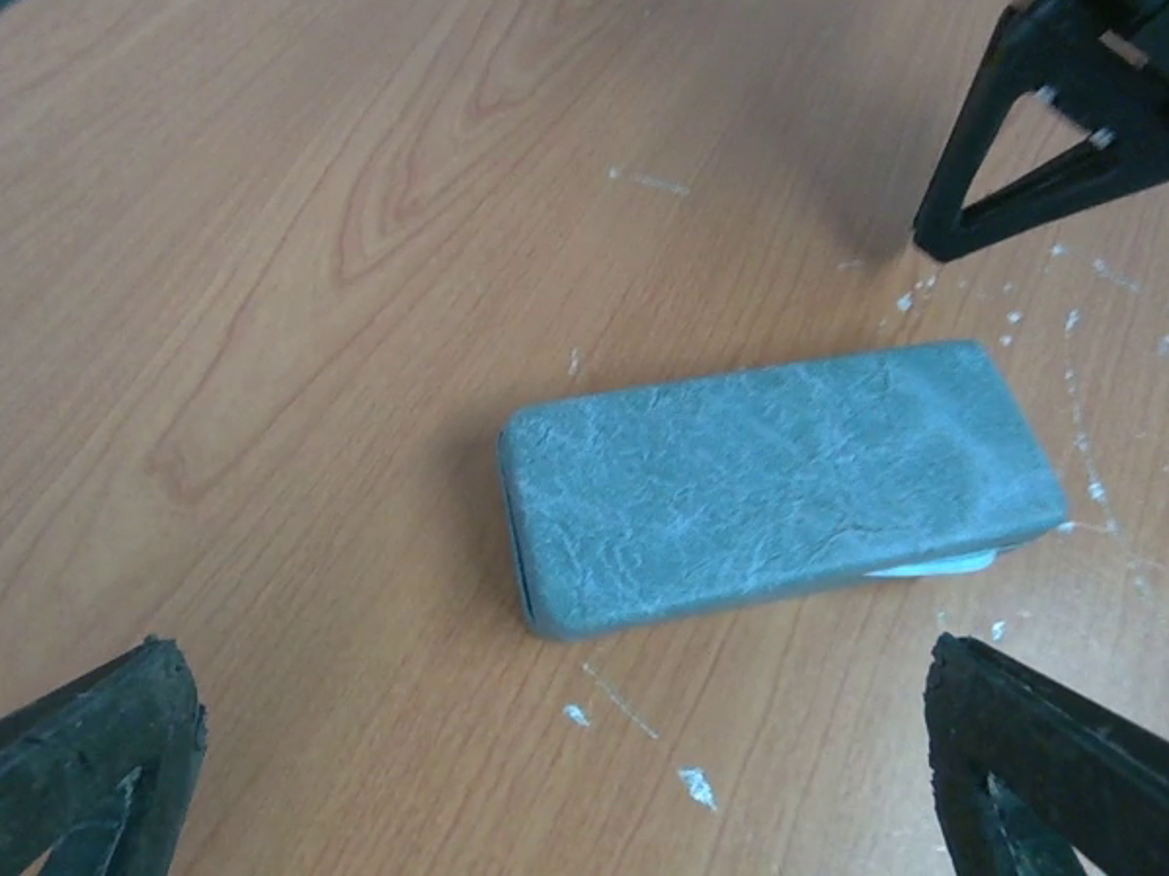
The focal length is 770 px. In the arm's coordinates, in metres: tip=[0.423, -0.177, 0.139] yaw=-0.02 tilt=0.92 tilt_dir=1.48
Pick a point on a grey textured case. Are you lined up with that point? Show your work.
Grey textured case: pixel (668, 500)
Going straight down, the gripper lands at: (517, 755)
Gap right in the image ≈ 0.039 m
Gap up in the image ≈ 0.063 m
Image right, in the arm's axes = (cos(yaw), sin(yaw)) = (cos(-0.02), sin(-0.02)) = (1.000, -0.020)
Image up, in the arm's axes = (-sin(yaw), cos(yaw)) = (0.020, 1.000)
Move = gap right · image right + gap up · image up = 0.039 · (1.000, -0.020) + 0.063 · (0.020, 1.000) = (0.040, 0.062) m
New position = tip + move = (0.423, -0.177) + (0.040, 0.062) = (0.463, -0.115) m
Distance to move = √(0.040² + 0.062²) = 0.074 m
Lined up (within 0.02 m)? 0.074 ≥ 0.02, so no
